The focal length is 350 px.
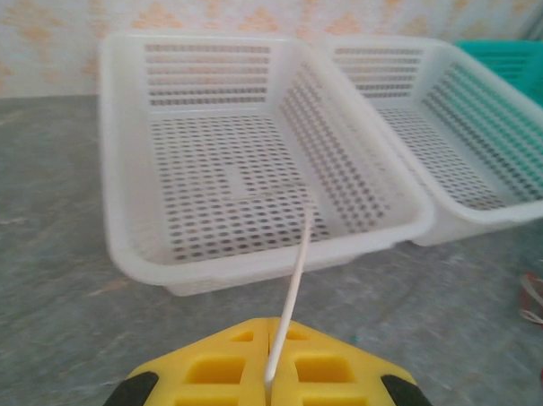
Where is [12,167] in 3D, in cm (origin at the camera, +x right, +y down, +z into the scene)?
(-28.8, -4.0, 38.2)

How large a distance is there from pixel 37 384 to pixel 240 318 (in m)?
0.162

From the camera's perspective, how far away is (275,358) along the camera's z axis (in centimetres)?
6.9

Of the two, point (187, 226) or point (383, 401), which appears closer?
point (383, 401)

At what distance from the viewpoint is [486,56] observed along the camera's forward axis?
2.099 ft

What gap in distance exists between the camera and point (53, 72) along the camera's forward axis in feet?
1.487

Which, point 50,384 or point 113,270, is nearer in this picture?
point 50,384

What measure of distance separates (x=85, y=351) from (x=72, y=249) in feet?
0.335

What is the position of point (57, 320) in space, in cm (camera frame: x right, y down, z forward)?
(-17.8, 9.8, 28.7)

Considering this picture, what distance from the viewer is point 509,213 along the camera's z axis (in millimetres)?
320

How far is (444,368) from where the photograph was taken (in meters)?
0.323

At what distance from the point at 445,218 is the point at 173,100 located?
36.5 cm

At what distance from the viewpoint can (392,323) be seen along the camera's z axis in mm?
345

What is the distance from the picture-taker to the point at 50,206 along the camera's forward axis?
14.09 inches

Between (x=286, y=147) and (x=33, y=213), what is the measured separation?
30.6 centimetres

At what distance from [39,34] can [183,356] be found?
49.5cm

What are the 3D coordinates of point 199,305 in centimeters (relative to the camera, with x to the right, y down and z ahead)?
(-6.6, 9.3, 32.0)

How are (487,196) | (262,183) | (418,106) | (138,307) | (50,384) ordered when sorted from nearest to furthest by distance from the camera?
(50,384) → (138,307) → (262,183) → (487,196) → (418,106)

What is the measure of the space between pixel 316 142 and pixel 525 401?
1.083 ft

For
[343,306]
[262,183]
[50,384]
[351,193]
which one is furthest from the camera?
[262,183]

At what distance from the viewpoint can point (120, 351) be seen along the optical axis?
281mm

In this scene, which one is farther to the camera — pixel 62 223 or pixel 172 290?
pixel 62 223

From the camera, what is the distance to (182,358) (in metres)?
0.069
